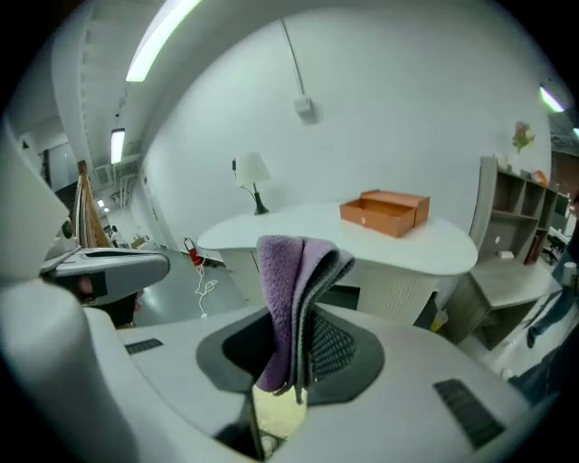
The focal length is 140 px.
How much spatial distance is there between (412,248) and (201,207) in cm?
180.4

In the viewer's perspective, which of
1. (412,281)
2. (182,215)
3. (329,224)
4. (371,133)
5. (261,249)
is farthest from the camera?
(182,215)

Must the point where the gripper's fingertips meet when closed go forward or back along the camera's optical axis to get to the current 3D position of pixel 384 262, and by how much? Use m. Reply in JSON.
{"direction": "forward", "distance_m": 0.156}

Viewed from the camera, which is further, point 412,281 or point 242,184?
point 242,184

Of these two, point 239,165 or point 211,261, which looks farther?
point 211,261

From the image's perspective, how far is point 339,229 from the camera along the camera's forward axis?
17.25 inches

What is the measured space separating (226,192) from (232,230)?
0.655 m

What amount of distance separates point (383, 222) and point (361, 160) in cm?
47.7

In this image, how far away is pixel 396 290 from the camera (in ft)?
1.124

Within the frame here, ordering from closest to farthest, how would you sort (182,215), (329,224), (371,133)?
(329,224) → (371,133) → (182,215)

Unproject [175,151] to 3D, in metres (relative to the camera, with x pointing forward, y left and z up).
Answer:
(1.225, 1.434, 1.034)

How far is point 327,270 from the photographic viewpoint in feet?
0.287

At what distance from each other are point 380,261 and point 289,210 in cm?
59.8

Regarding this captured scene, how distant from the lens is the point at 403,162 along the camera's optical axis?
1.781ft

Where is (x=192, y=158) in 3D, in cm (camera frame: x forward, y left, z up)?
(114.7, 104.6, 80.9)

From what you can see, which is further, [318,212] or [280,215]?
[280,215]

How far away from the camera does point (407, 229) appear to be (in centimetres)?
34.1

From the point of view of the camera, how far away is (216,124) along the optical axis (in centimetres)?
86.4

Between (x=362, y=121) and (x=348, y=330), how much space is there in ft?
2.841

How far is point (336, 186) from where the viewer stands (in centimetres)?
75.9

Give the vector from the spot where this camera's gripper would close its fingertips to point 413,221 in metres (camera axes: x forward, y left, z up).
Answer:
(0.240, -0.395, 0.098)

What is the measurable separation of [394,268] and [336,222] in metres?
0.271

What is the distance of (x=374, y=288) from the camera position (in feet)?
1.364

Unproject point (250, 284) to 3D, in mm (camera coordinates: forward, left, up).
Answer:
(661, 211, -252)

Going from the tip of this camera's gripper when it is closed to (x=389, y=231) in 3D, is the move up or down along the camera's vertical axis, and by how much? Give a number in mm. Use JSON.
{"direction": "up", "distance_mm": 65}

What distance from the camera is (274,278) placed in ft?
0.283

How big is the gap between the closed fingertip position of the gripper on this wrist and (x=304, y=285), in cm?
3.5
